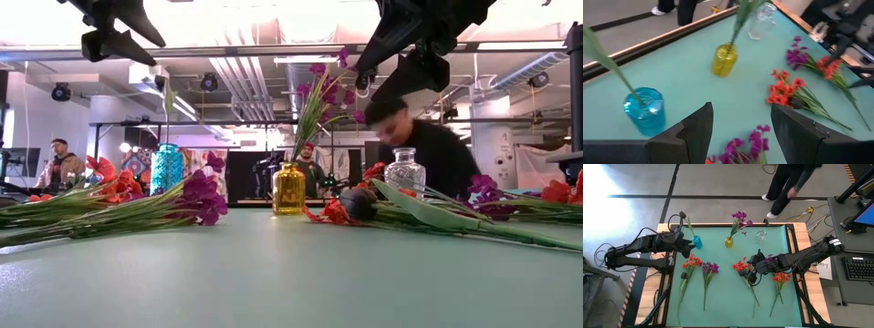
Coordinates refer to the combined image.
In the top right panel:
the blue vase at (644, 109) distance to camera: 0.218 m
the blue vase at (644, 109) vertical displacement from end effector boresight, wrist camera: 0.056 m down
hand lateral shift for the blue vase at (644, 109): 0.138 m left
